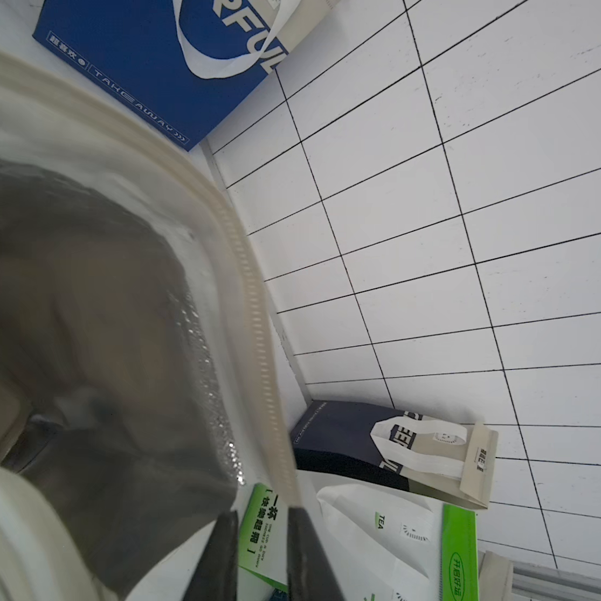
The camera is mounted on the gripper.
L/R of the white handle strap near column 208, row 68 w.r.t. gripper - Left
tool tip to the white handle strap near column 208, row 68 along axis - 39.9 cm
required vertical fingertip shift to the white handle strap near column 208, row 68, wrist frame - Up: 14.3 cm
